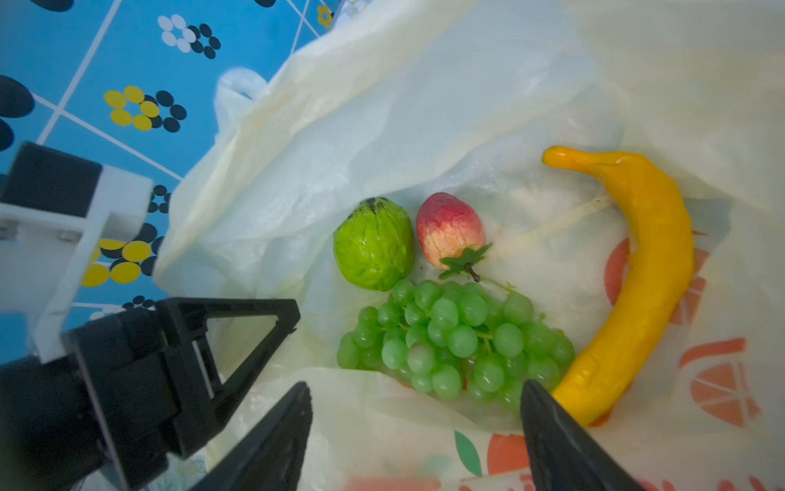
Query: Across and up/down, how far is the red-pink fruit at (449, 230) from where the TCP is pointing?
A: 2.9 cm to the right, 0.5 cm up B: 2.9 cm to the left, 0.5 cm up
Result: A
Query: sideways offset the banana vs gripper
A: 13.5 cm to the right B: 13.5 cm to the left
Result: A
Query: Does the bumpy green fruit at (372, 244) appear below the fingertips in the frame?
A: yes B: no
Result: B
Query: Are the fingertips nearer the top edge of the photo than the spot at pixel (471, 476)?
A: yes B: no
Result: A
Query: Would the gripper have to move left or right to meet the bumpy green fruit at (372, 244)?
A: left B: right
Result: A
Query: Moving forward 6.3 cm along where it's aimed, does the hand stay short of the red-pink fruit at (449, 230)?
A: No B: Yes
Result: B
